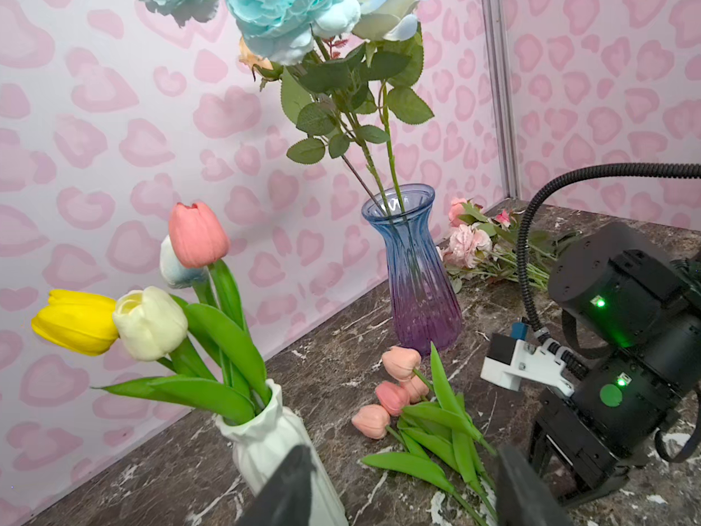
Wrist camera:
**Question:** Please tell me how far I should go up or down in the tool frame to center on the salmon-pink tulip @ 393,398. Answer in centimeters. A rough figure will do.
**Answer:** down 28 centimeters

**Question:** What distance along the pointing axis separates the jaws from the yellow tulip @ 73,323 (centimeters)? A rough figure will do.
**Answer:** about 12 centimeters

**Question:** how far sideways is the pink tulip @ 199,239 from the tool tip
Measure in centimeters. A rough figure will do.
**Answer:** left 14 centimeters

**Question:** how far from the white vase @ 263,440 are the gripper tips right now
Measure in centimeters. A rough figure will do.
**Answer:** about 25 centimeters

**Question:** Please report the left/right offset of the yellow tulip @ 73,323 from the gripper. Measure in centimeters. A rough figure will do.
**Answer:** left 20 centimeters

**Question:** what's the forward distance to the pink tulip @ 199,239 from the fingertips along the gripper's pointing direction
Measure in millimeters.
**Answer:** about 169 millimeters

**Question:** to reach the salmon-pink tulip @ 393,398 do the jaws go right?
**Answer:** no

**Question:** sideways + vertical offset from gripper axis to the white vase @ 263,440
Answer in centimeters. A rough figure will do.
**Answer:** left 11 centimeters and down 17 centimeters

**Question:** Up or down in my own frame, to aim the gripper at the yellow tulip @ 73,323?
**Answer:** down

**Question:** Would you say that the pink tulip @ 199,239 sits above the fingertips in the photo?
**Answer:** yes

